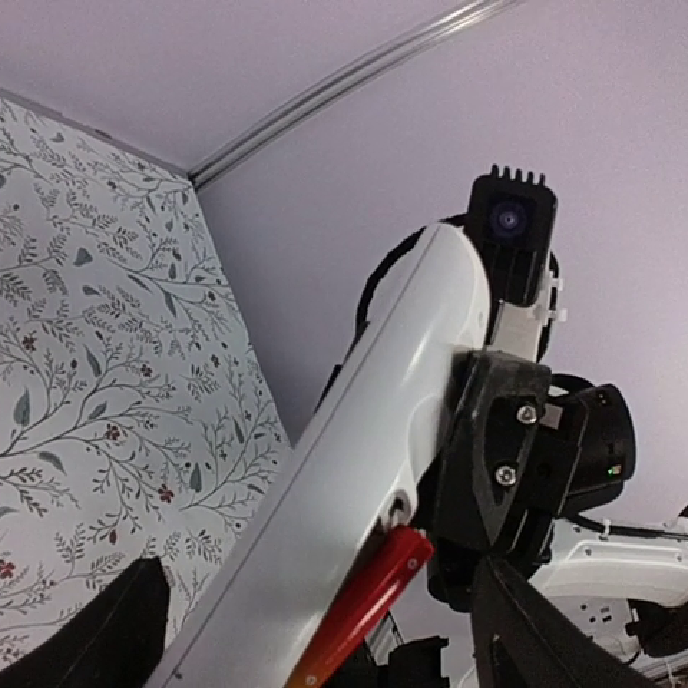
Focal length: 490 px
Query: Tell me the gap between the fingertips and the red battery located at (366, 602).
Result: Approximately 0.5 inches.
